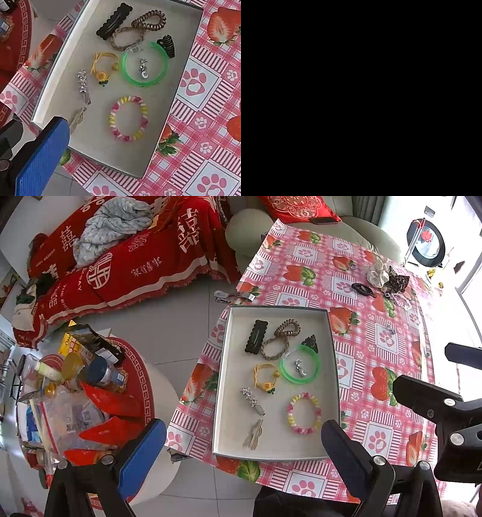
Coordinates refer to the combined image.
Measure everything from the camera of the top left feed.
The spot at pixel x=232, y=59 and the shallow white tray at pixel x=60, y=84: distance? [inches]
12.1 in

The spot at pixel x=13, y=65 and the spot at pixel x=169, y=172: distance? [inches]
23.2 in

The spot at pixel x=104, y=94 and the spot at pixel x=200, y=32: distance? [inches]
7.8 in

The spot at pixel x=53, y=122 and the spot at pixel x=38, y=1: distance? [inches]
48.9 in

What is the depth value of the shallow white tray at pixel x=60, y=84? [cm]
38.8 cm

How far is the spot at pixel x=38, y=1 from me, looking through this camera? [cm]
112.4 cm

